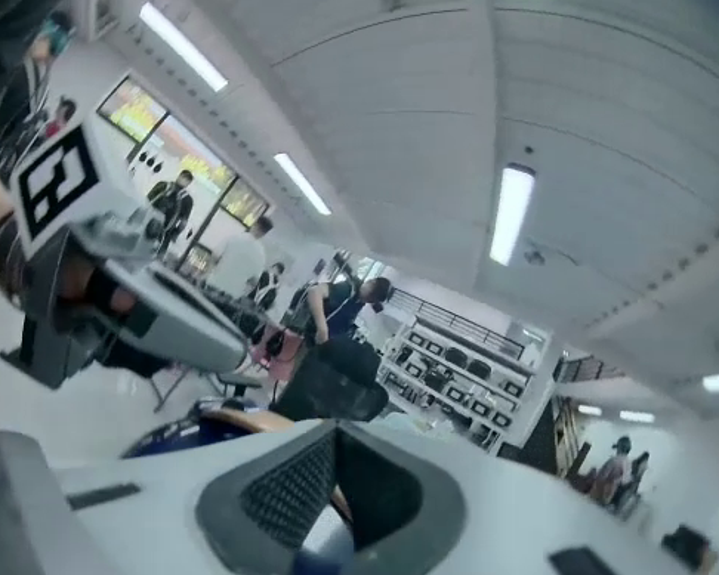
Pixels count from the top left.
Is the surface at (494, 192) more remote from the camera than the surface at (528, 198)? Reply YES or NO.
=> YES
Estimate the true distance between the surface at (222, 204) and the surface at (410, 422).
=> About 452cm apart.
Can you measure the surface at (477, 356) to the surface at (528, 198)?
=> 226cm
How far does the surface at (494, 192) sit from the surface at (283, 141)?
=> It's about 261cm.
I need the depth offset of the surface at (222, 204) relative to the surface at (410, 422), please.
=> The surface at (222, 204) sits 163cm further back.
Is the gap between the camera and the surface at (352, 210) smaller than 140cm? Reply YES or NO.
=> NO
